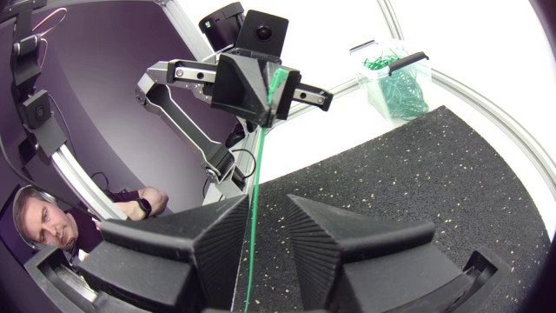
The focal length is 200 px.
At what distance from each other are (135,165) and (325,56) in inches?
55.92

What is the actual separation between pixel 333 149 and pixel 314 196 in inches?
6.75

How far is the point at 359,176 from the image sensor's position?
1.270 feet

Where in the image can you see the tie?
[254,196]

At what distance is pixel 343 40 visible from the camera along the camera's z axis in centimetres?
65.7

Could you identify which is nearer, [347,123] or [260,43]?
[260,43]

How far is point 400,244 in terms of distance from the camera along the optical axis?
3.7 cm

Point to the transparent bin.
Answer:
(395, 83)

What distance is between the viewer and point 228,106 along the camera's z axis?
0.157 meters

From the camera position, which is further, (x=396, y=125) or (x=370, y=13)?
(x=370, y=13)

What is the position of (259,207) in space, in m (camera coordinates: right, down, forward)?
(-0.027, 0.152, 0.480)

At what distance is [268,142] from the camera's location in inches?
30.29

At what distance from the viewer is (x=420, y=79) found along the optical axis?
349 millimetres

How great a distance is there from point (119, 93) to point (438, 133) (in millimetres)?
1846

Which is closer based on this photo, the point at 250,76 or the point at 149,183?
the point at 250,76

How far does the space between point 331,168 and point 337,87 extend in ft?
1.404

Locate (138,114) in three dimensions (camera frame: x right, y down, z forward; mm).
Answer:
(-1086, -268, 1361)

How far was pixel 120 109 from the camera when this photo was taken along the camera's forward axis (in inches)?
46.94

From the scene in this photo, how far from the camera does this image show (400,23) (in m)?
0.536
